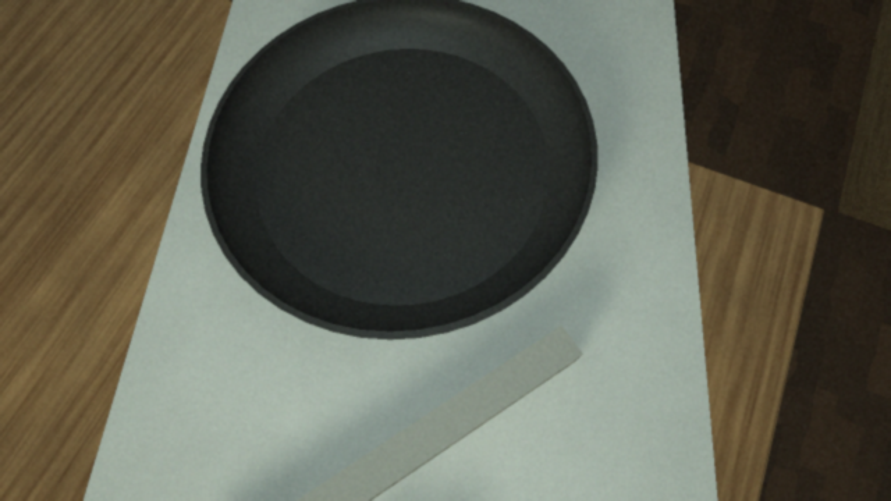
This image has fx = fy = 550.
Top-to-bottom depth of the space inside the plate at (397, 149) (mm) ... 23 mm
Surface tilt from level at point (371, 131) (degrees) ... 0°
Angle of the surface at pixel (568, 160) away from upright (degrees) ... 53°
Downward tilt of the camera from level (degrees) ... 68°
